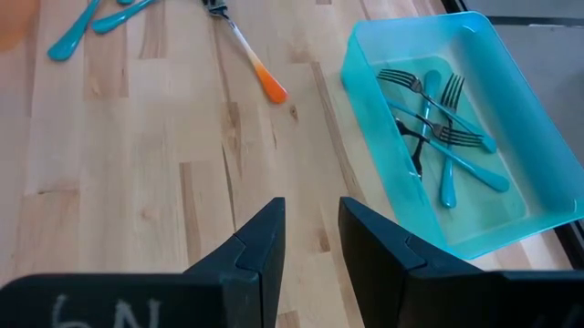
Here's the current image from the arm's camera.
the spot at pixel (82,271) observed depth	245 mm.
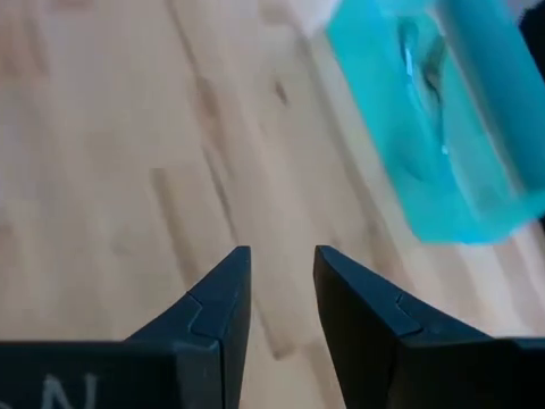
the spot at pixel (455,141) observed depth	401 mm.
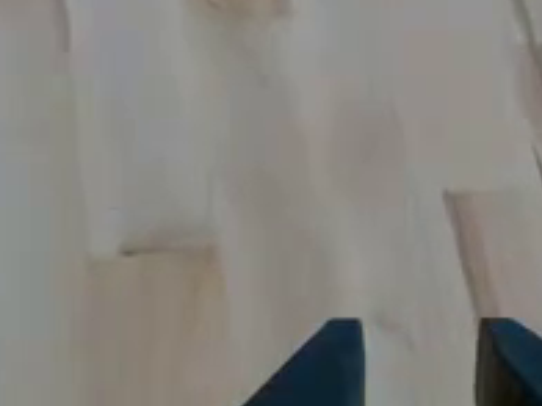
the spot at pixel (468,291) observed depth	326 mm.
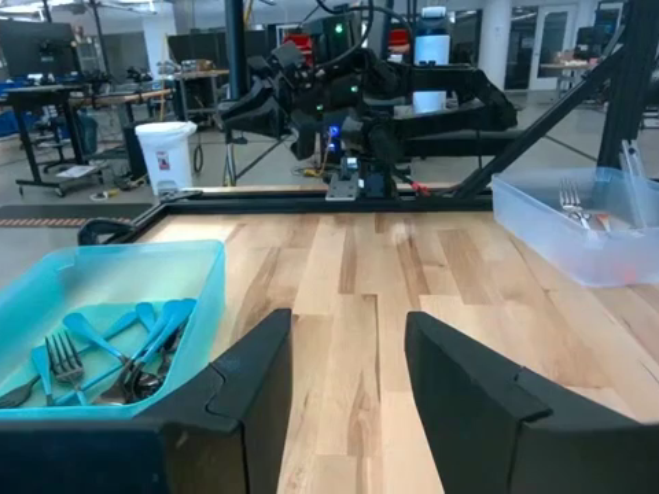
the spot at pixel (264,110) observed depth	608 mm.
